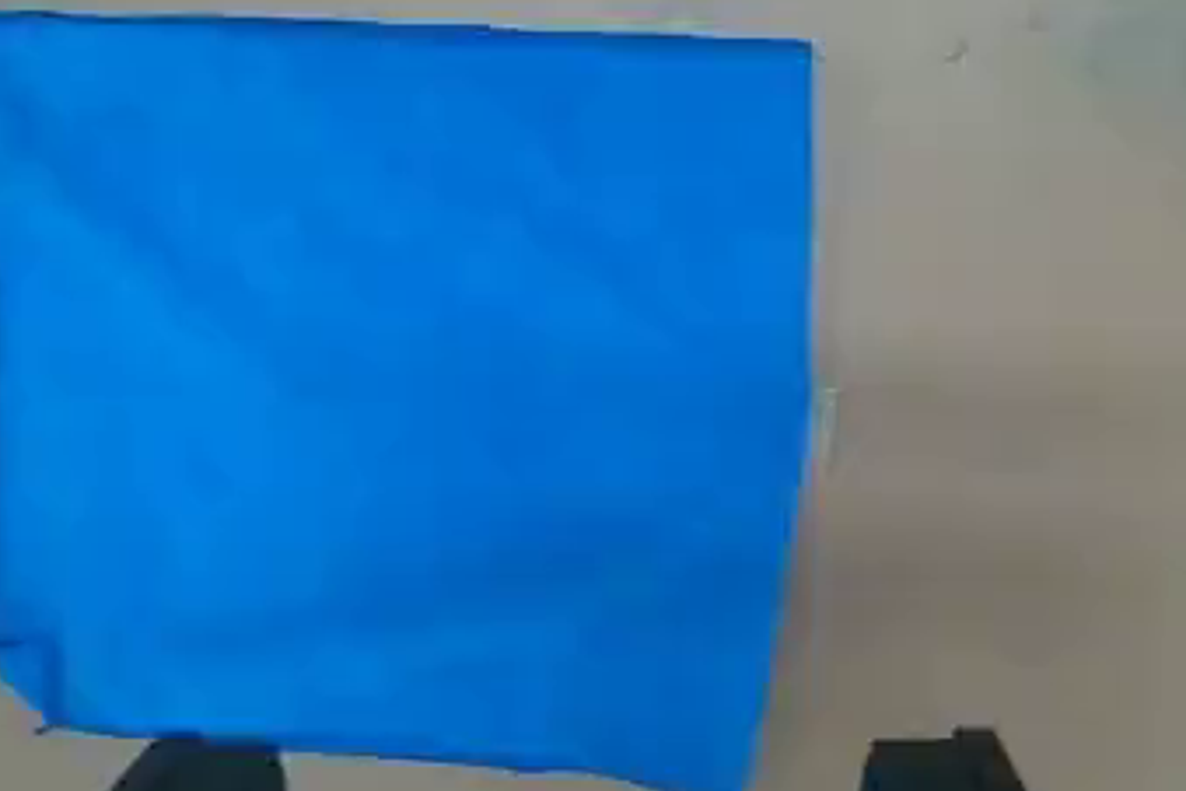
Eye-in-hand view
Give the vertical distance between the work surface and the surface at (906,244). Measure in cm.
It's 0.0 cm up.

